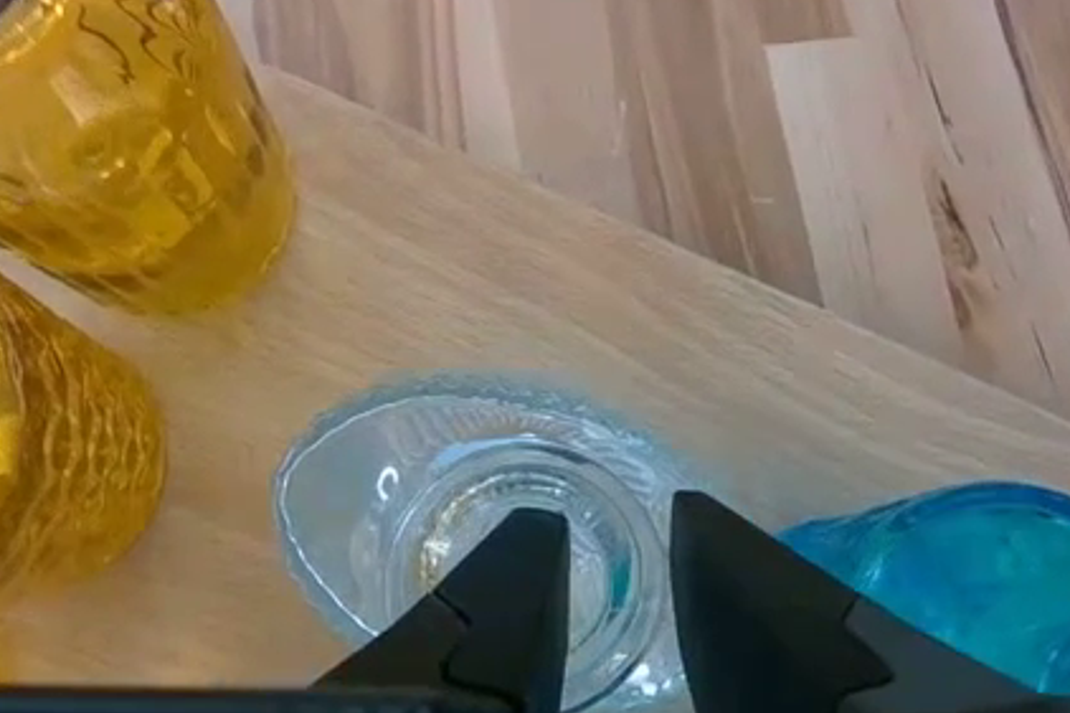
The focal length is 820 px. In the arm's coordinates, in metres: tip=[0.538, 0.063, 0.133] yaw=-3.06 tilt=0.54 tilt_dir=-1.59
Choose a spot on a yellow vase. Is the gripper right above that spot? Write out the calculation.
Yellow vase: pixel (39, 90)
Where the gripper would land: (622, 529)
Gap right in the picture: about -0.083 m
Gap up in the picture: about 0.060 m
Picture right, in the arm's axes = (cos(yaw), sin(yaw)) = (cos(-3.06), sin(-3.06)) = (-0.997, -0.082)
Picture up, in the arm's axes = (-sin(yaw), cos(yaw)) = (0.082, -0.997)
Move = gap right * picture right + gap up * picture up = -0.083 * (-0.997, -0.082) + 0.060 * (0.082, -0.997) = (0.088, -0.053) m
Goal = tip + move = (0.538, 0.063) + (0.088, -0.053) = (0.626, 0.010) m
Length of the move = sqrt(0.088^2 + (-0.053)^2) = 0.103 m
Lined up (within 0.02 m)? 0.103 >= 0.02, so no
